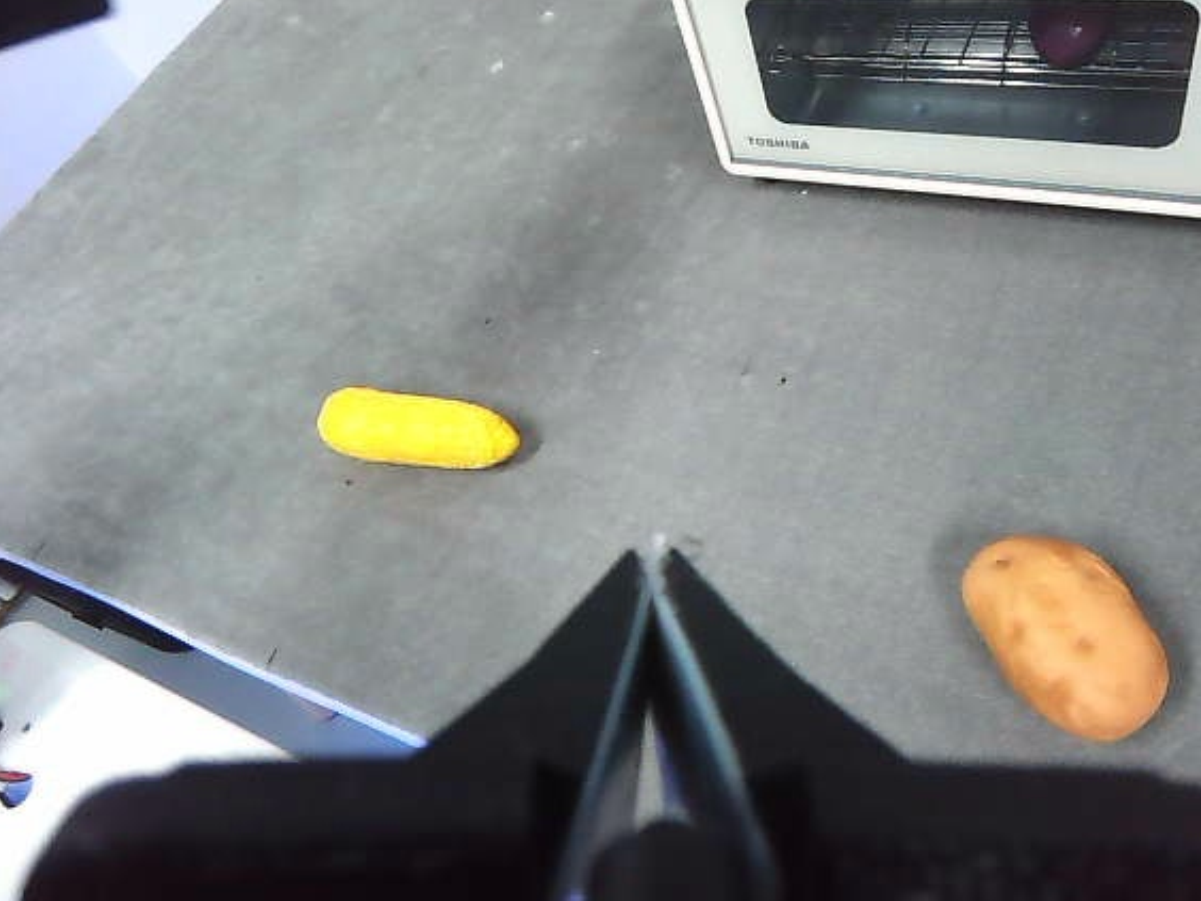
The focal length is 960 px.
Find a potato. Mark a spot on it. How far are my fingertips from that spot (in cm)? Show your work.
Where the fingertips would meet: at (655, 572), depth ≈ 13.4 cm
Potato: at (1065, 635), depth ≈ 38.2 cm
Forward = object depth - fingertip depth = 38.2 - 13.4 = 24.8 cm
Right of the fingertips ≈ 16.2 cm
Down from the fingertips ≈ 7.3 cm
Total distance = √(forward² + right² + down²) = √(24.8² + 16.2² + 7.3²) = 30.5 cm
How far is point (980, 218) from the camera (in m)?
0.58
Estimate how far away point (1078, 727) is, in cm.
38.0
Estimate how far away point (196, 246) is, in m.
0.78
